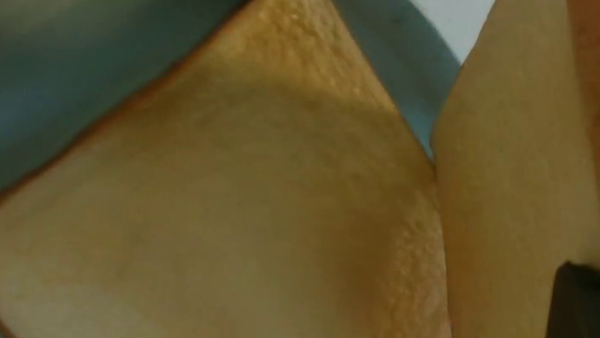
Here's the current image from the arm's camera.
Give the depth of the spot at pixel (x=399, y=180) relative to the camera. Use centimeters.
20.2cm

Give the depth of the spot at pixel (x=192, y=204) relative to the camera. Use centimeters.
16.6cm

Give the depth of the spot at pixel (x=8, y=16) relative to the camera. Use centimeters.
16.8cm

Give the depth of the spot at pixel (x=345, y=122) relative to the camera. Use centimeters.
19.3cm

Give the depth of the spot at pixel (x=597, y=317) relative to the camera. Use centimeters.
9.7cm

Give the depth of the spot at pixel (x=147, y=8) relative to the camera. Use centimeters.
19.0cm

